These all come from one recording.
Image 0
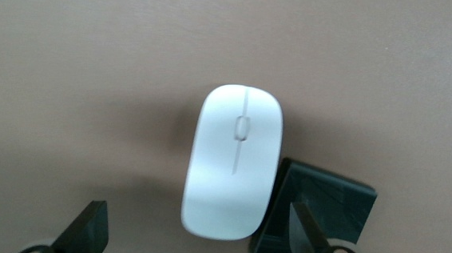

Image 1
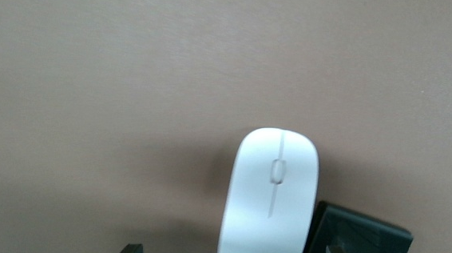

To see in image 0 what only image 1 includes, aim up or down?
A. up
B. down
A
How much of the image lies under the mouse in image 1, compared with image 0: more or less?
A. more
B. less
B
